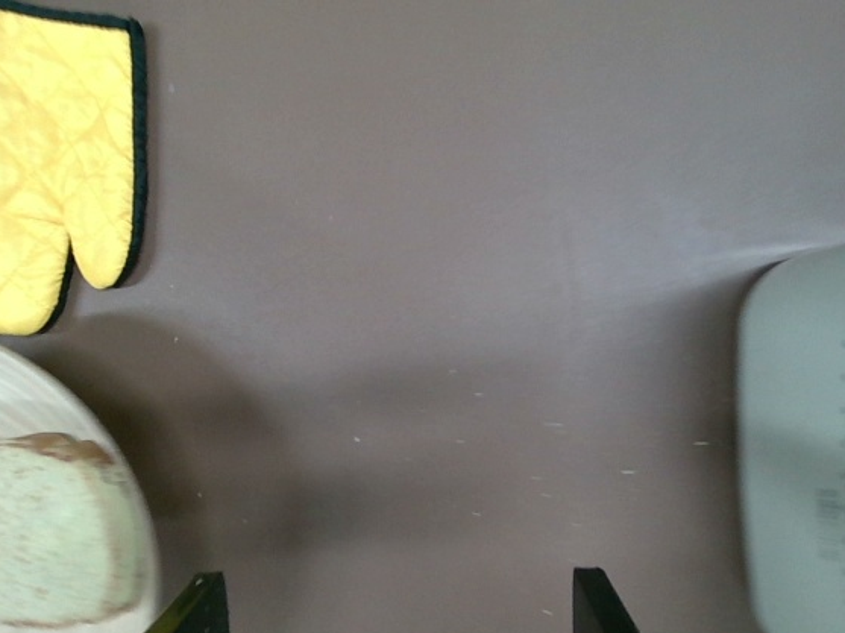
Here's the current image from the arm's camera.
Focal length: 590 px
Left/right offset of the bread with respect to the end effector? A rough figure will do. Don't use digits. -> Left: eight inches
camera image wise should i go up or down to be aiming at the plate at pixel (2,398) -> Up
What is the forward (approach-axis) distance from the jaw tips to the plate? A rough figure will do. Don't use digits. -> Eight inches
How far must I push the gripper forward so the fingertips line up with the bread? A rough figure will do. Don't use digits. -> Seven inches
From the wrist camera, does the plate show up left or right of the gripper? -> Left
